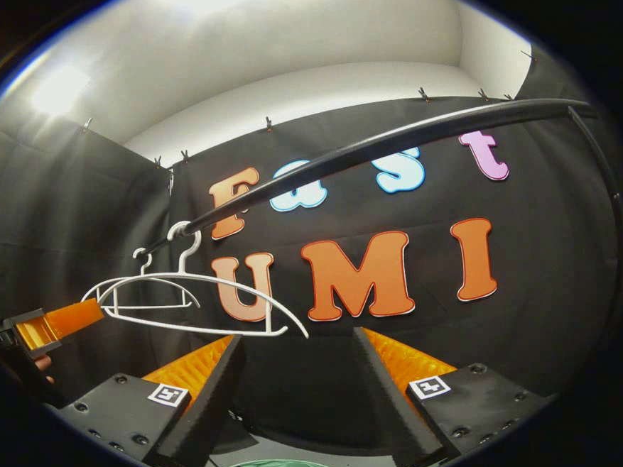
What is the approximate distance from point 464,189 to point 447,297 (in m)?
0.452

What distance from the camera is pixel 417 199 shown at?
2.494ft

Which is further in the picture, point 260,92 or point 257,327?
point 260,92

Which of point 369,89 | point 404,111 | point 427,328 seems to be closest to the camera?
point 427,328

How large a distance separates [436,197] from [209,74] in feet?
6.997

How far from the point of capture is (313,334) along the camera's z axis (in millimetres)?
756

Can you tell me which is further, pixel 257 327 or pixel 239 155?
pixel 239 155

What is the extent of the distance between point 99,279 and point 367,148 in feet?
3.277

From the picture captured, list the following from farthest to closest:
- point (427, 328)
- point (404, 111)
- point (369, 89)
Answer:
point (369, 89), point (404, 111), point (427, 328)

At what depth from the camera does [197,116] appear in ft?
5.441

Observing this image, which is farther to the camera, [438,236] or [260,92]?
[260,92]

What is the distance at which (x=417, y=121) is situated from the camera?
846mm

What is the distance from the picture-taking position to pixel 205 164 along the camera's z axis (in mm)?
1140

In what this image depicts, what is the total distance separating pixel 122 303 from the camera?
605 millimetres

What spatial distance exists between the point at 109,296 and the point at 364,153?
0.995m

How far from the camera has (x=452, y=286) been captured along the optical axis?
646mm

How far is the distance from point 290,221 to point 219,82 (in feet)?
6.145

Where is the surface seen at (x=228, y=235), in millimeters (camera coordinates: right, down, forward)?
(-369, 12, 963)

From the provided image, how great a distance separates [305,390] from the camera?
0.707 meters

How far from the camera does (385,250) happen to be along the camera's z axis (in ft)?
2.466

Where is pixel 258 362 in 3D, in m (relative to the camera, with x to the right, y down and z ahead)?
(-0.205, 0.596, 0.768)

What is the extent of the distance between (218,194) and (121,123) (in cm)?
187.4

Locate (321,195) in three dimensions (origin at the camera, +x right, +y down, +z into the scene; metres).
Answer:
(0.041, -0.170, 0.886)
